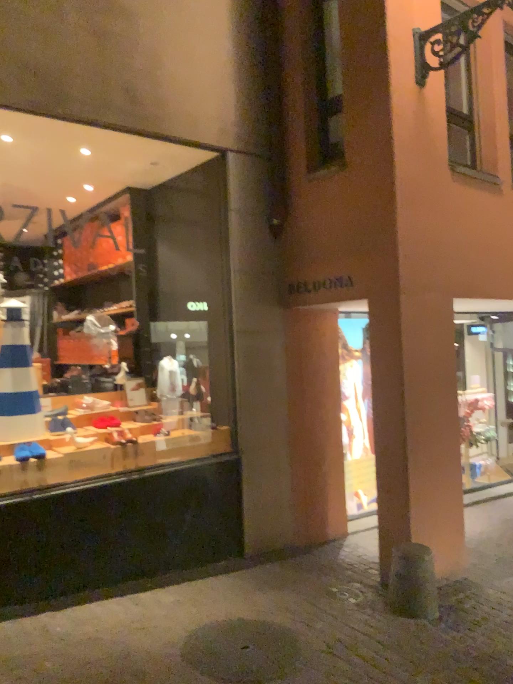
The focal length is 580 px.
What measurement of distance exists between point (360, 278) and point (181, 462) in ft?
6.46

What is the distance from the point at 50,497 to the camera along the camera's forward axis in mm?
3812

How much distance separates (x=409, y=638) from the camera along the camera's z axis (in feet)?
11.1

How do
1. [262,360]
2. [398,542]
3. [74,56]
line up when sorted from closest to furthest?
[74,56] → [398,542] → [262,360]

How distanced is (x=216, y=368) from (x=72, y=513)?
1.55m

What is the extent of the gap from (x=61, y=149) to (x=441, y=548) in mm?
4213

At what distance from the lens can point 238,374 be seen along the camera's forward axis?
4.83m

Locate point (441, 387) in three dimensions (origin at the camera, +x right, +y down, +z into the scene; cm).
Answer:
(140, 40, 434)

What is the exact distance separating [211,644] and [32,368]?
246 cm

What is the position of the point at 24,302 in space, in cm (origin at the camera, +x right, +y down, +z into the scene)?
(-173, -24, 430)

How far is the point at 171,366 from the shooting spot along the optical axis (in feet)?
16.4

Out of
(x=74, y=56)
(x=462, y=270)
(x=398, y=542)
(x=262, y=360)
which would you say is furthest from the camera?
(x=262, y=360)

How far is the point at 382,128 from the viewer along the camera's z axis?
415 cm

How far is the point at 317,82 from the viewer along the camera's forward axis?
4637 mm

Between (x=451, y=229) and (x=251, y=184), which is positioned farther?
(x=251, y=184)

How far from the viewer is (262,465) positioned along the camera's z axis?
4.87 meters

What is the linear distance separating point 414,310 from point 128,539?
2.69m

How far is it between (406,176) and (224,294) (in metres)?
1.70

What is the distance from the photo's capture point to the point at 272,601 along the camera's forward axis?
3.78 m

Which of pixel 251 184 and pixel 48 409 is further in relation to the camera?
pixel 251 184

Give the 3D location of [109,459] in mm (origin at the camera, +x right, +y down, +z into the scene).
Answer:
(-1045, 896, 4125)

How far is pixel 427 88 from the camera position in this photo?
4.49 m

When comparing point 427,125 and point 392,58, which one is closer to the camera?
point 392,58
